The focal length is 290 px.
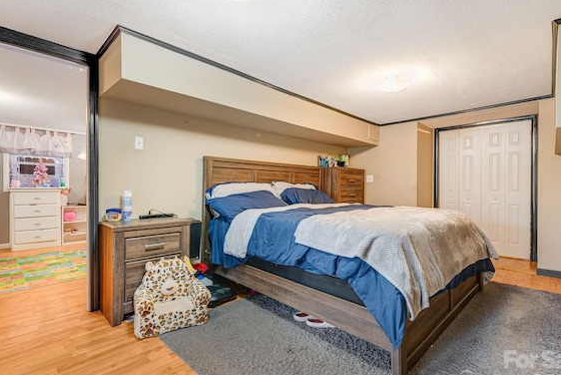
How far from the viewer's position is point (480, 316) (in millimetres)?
2233

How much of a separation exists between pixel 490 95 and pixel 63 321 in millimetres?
4738

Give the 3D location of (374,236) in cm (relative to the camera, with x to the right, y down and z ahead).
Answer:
(53, 28, 161)

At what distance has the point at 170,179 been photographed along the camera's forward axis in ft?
9.43

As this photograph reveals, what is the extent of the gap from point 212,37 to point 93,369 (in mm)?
2285

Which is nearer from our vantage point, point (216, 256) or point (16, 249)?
point (216, 256)

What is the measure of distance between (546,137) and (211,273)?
4164 mm

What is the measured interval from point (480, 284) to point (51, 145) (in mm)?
6754

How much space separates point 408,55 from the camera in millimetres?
2404

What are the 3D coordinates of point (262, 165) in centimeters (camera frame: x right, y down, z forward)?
(-21, -26, 357)

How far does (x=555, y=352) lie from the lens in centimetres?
173

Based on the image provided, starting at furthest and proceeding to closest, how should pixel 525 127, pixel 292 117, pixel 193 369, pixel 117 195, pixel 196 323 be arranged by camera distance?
pixel 525 127 > pixel 292 117 > pixel 117 195 > pixel 196 323 > pixel 193 369

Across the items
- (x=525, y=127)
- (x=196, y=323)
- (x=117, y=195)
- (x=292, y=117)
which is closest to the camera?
(x=196, y=323)

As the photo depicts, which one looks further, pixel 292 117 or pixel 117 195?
pixel 292 117

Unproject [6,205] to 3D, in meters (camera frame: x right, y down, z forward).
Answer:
(-4.55, 0.30, 4.86)

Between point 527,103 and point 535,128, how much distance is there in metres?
0.68

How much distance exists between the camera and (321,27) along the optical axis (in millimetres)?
2016

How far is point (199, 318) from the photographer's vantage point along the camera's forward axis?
2125mm

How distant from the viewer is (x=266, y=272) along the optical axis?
2.28m

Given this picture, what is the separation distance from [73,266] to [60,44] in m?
2.76

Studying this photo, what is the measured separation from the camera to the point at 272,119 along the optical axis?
3.14 meters

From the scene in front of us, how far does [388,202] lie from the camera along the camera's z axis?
15.3ft
